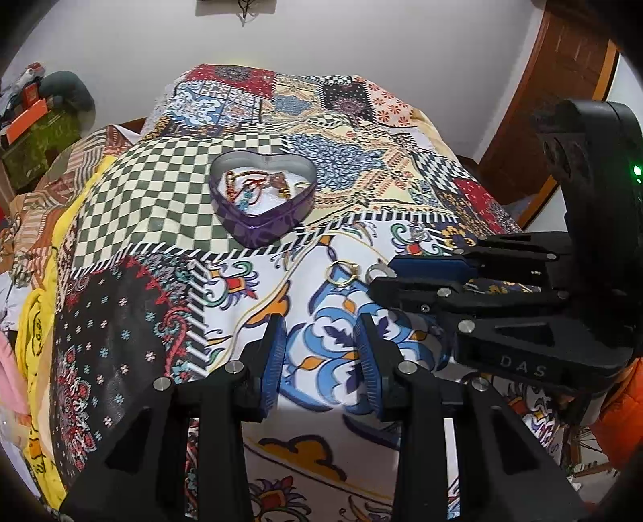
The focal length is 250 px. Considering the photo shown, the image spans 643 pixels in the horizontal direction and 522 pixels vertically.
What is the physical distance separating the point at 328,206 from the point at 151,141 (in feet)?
0.82

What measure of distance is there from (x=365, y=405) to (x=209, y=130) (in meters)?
0.41

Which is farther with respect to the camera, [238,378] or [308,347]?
[308,347]

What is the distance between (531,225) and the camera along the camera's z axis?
37.56 inches

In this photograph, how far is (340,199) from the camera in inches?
8.94

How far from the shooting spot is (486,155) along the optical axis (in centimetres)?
169.1

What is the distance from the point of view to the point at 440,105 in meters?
1.41

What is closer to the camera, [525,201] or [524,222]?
[524,222]

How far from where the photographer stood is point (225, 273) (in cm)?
16.8

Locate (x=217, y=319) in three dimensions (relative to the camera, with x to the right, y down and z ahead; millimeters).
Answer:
(-68, 39, 146)

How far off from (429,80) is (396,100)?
41.58 inches

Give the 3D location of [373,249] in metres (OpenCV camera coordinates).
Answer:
(0.036, -0.006, 0.174)

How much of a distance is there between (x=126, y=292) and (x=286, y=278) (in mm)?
117

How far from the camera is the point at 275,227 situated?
0.19 meters

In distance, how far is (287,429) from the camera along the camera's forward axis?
0.09 metres

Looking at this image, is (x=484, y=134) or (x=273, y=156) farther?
(x=484, y=134)

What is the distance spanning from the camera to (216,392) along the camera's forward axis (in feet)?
0.21

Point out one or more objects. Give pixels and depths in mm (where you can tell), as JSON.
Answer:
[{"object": "wooden door", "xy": [563, 80]}, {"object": "purple heart-shaped tin", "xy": [263, 201], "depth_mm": 198}, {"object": "gold ring", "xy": [342, 271]}]
